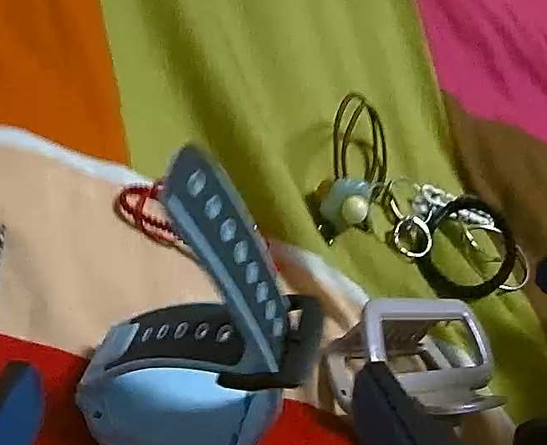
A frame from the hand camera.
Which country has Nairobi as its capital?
Kenya

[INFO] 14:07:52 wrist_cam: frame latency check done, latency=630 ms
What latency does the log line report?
The log line reports a latency of 630 ms.

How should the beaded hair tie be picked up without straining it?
Grip it gently by the beads and lift it without pulling on the thin cord.

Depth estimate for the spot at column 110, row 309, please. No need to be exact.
approximately 16 cm

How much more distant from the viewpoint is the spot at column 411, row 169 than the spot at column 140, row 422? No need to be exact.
approximately 15 cm

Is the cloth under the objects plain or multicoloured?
The cloth is multicoloured, with areas such as green, orange, pink and red.

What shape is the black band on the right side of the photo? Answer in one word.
Round

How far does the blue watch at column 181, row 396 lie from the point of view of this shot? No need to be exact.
approximately 13 cm

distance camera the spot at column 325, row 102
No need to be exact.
approximately 26 cm

